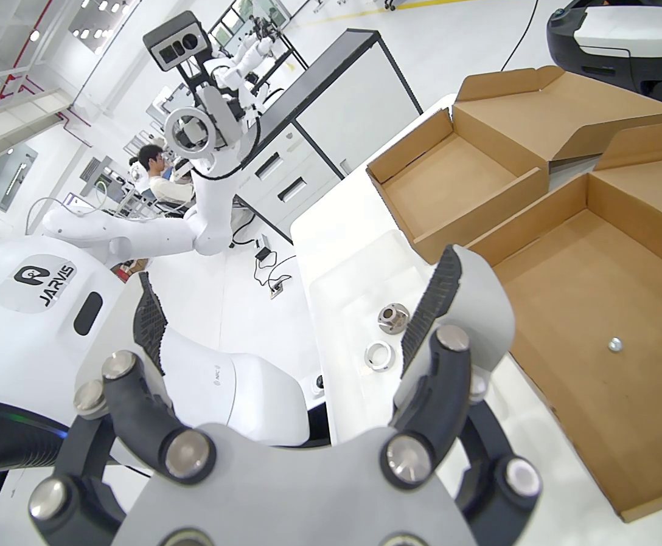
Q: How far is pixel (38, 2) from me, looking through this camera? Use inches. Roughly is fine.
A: 137 in
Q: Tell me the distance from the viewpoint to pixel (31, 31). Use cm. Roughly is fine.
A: 374 cm
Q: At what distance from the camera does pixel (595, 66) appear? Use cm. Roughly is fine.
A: 114 cm
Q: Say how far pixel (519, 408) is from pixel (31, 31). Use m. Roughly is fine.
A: 7.38 m
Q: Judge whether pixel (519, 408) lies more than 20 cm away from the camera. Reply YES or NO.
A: YES
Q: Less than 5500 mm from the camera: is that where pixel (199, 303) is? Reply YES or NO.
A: YES
